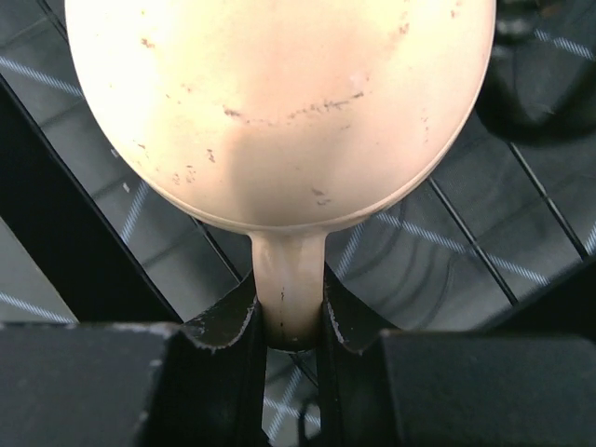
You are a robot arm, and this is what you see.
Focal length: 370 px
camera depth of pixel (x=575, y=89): 173 millimetres
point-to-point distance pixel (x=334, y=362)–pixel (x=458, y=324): 136 millimetres
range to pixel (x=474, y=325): 179 millimetres
